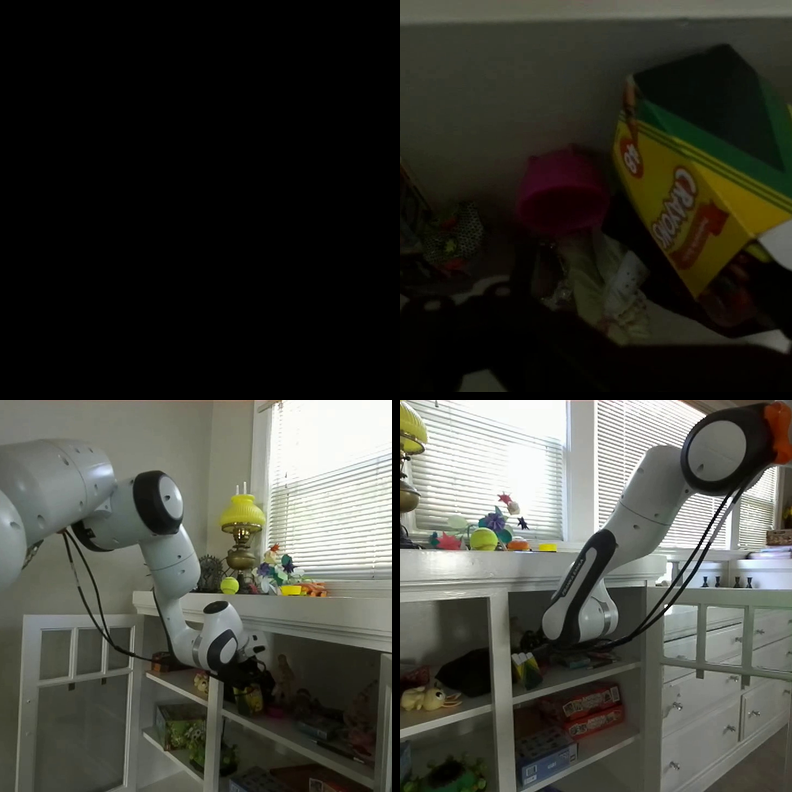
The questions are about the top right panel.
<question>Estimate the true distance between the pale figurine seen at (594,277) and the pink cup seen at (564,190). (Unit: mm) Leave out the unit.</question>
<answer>83</answer>
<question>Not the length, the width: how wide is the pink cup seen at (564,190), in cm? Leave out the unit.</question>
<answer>5.5</answer>
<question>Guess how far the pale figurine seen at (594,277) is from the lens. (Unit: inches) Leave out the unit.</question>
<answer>11.6</answer>
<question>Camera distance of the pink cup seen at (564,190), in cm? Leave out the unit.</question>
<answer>24.6</answer>
